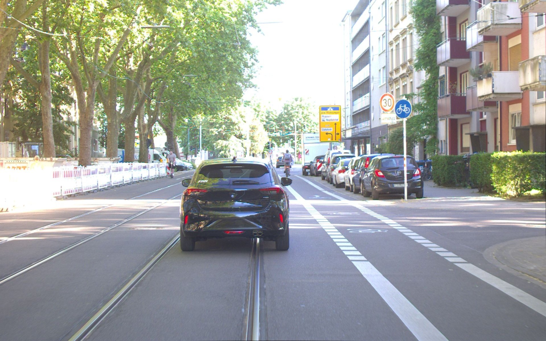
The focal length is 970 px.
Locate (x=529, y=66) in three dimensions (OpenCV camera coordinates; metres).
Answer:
(9.03, -3.49, 34.11)

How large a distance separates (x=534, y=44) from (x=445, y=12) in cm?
1824

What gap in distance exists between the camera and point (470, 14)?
52.3 m

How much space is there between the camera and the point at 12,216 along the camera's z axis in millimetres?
24281

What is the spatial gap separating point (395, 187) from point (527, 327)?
76.2ft

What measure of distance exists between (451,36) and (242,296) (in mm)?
47580

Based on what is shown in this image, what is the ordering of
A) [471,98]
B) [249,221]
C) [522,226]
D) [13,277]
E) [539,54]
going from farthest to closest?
[471,98]
[539,54]
[522,226]
[249,221]
[13,277]

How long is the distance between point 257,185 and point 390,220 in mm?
7655

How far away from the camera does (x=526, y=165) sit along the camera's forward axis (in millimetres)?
28465

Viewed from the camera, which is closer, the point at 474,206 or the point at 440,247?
the point at 440,247

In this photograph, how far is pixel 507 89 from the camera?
38339 millimetres

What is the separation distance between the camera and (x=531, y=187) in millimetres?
28417

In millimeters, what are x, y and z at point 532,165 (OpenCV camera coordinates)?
(7577, -42, 28285)

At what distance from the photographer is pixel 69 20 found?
45.6 m

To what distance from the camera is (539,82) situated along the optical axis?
3293 cm

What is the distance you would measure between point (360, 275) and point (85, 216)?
13.2 m

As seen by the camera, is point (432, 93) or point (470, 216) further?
point (432, 93)

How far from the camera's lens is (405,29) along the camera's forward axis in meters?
74.9

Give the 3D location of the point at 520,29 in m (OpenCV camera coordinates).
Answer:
(10.03, -5.51, 39.25)

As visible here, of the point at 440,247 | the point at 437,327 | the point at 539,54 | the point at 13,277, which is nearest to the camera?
the point at 437,327

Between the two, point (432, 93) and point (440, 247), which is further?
point (432, 93)

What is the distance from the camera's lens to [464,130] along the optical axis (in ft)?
176

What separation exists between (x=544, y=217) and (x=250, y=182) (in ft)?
34.3
